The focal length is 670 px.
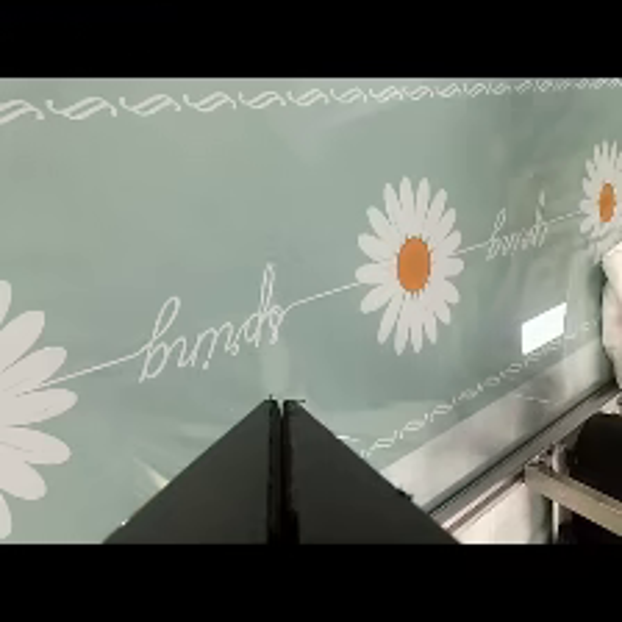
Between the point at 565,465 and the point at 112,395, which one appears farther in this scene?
the point at 565,465

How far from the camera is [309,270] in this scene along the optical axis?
0.385 metres

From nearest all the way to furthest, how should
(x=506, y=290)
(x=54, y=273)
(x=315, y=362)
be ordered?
(x=54, y=273)
(x=315, y=362)
(x=506, y=290)

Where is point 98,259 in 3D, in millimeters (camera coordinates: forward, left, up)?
(296, 85, 27)

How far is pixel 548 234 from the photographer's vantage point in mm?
578

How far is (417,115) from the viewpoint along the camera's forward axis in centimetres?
44.0

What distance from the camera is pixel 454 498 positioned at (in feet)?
1.669

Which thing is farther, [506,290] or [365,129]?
[506,290]

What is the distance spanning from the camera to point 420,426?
0.475 metres

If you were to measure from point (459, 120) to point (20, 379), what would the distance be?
34.6 centimetres

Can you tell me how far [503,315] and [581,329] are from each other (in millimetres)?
149

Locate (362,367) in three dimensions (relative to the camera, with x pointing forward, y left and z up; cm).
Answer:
(42.5, -4.6, -3.0)

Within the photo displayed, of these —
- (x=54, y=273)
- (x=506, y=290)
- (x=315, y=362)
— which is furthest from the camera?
(x=506, y=290)

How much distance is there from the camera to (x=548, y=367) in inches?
23.71

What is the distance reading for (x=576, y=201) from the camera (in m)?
0.610

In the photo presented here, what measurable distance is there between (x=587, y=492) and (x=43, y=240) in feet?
1.448

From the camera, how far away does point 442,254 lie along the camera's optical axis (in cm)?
47.4

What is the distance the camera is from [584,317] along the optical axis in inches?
25.35

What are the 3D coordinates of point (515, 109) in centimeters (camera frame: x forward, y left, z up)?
(52.3, -17.7, 16.6)

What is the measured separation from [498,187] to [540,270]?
99 millimetres

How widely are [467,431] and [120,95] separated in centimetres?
36.1

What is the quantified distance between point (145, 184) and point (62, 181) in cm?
4.0
